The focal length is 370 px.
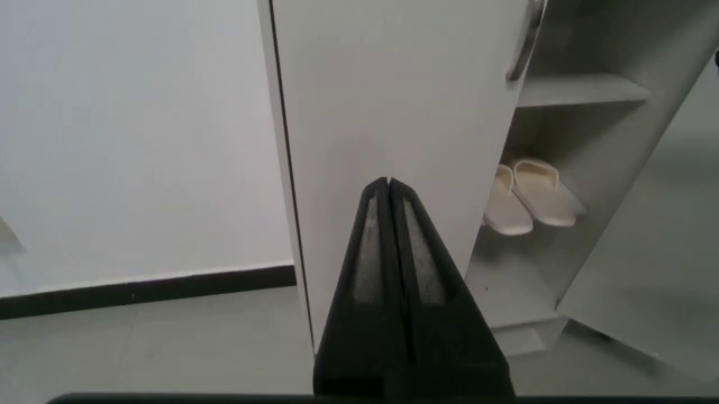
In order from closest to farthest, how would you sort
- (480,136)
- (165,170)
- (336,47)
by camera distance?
(336,47)
(480,136)
(165,170)

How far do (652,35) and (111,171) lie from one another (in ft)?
3.177

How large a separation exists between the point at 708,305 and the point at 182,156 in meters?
0.984

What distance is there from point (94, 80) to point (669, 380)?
137.1 cm

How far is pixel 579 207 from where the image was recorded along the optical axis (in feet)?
2.290

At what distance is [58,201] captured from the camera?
29.59 inches

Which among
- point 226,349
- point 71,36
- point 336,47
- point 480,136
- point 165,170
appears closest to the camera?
point 336,47

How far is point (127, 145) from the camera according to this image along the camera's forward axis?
702 millimetres

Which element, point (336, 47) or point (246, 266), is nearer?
point (336, 47)

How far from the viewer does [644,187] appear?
1.856 ft

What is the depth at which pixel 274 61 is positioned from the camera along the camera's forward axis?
339 millimetres

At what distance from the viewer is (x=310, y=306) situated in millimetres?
586

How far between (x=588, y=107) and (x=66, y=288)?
122.9 centimetres

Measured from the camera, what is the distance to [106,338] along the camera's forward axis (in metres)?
0.894

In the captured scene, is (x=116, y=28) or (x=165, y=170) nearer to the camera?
(x=116, y=28)

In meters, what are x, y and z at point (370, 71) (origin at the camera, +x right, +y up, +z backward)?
(0.013, 0.137, -0.369)

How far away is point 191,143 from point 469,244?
55.2 centimetres

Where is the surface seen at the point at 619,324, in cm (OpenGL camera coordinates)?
(52.4, -23.6, -72.5)

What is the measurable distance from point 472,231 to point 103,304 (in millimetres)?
930

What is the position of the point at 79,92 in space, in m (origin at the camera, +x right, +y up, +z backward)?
(-0.482, 0.199, -0.632)

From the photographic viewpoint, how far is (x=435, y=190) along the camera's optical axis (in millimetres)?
489

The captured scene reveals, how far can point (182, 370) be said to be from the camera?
0.846m

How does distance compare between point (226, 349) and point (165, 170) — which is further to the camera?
point (226, 349)
